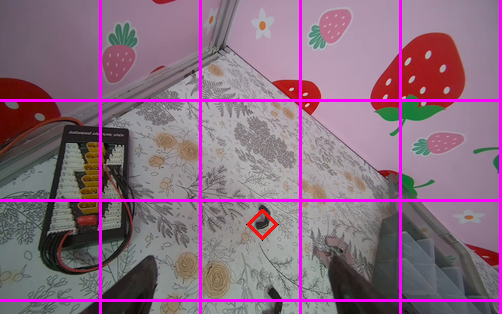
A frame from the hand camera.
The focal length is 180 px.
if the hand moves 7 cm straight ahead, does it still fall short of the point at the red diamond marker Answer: Yes.
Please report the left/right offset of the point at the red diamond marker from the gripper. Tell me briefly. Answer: 3.3 cm right.
